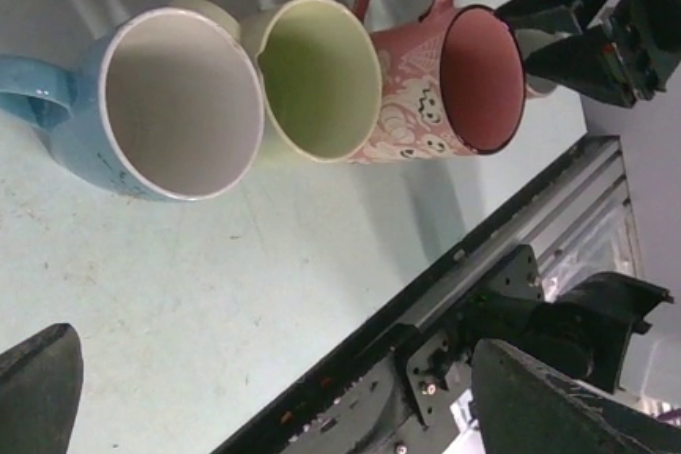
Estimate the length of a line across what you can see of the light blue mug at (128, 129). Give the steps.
True size ≈ 6.6 cm
Edge pixels: (103, 38), (148, 198)
Size in the image = √((148 - 103)² + (198 - 38)²) = 166 px
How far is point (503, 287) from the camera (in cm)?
61.0
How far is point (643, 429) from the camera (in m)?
0.092
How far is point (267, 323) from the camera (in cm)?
46.0
